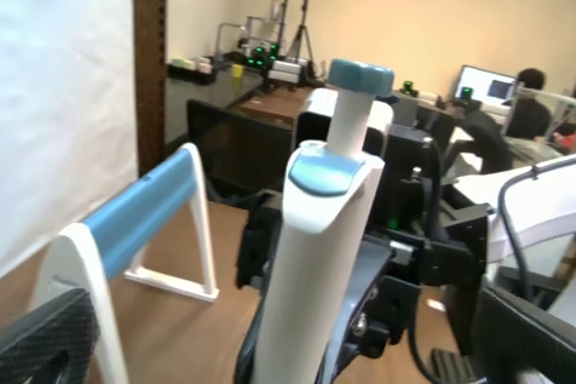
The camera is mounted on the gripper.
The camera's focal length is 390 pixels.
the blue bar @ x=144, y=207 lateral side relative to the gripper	left
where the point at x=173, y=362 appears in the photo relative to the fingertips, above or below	below
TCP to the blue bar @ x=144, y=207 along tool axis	0.326 m
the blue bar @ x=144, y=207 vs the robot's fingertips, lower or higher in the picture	higher
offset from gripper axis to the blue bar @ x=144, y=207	left 0.182 m; down 0.185 m
